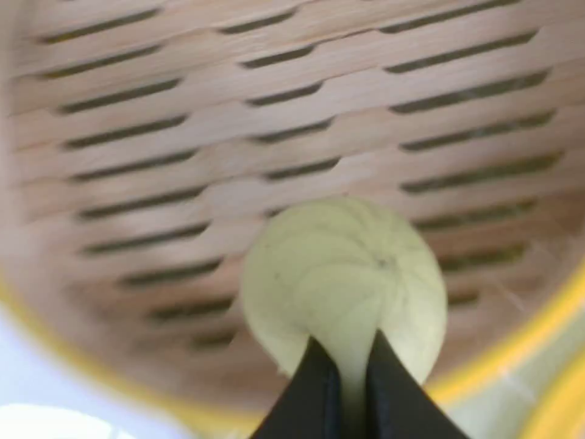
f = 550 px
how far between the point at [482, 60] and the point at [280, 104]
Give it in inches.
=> 3.0 inches or so.
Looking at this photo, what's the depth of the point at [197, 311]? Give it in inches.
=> Roughly 8.6 inches from the viewpoint.
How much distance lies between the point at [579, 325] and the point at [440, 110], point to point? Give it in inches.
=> I'd say 3.8 inches.
